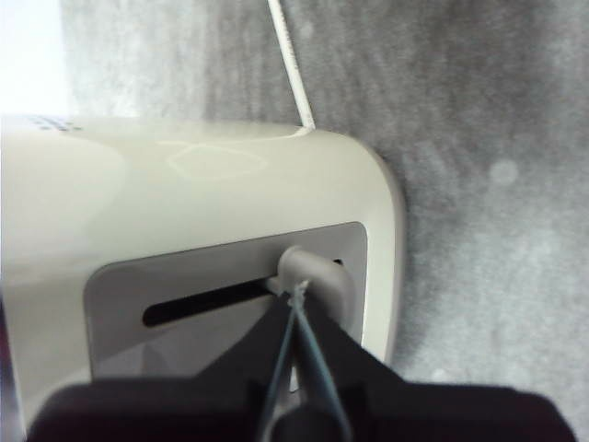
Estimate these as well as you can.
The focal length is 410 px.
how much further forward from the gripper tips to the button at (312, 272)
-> 0.6 inches.
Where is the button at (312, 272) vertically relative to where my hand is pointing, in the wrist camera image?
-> Up by 0.3 inches.
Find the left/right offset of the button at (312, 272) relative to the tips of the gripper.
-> Right by 0.1 inches.
